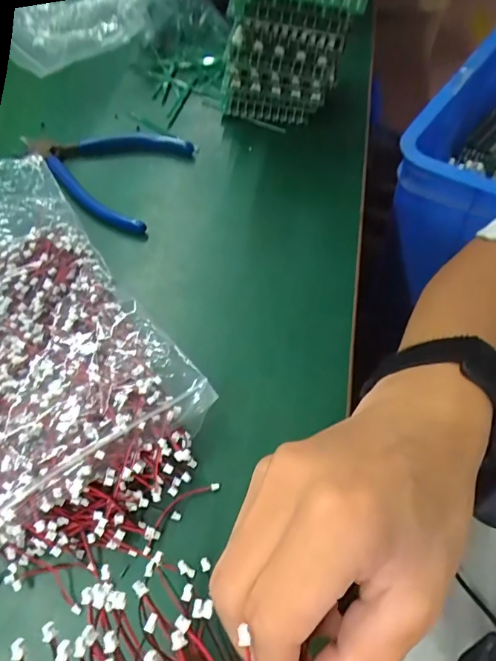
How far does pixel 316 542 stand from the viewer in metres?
0.133

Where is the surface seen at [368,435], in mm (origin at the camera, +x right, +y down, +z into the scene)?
(44, 38, 165)

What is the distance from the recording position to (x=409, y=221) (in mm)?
574

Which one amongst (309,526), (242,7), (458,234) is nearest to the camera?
(309,526)

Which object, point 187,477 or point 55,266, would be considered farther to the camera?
point 55,266

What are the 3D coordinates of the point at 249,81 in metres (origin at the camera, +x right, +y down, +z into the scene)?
(0.001, -0.219, 0.401)

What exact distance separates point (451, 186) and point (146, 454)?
43.6 centimetres

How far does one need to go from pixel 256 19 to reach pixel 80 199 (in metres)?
0.194

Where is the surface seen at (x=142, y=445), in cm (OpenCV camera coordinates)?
(-5.9, 6.4, 25.4)

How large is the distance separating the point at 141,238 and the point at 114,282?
0.049m

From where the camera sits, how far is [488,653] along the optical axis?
0.201 metres

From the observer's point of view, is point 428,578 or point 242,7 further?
point 242,7

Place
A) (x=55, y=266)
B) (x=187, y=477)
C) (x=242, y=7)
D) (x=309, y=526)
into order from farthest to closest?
(x=242, y=7), (x=55, y=266), (x=187, y=477), (x=309, y=526)

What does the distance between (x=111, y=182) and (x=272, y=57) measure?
169 millimetres

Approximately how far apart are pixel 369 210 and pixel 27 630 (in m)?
0.766

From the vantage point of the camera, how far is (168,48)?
1.622ft

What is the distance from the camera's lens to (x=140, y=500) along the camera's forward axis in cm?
24.9

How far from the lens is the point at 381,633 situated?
14.7cm

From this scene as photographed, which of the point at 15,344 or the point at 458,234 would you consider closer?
the point at 15,344

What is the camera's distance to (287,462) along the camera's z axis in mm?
154

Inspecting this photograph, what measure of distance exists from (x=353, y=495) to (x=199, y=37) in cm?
50.5

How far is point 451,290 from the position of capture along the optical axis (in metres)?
0.373

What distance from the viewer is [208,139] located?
414 mm
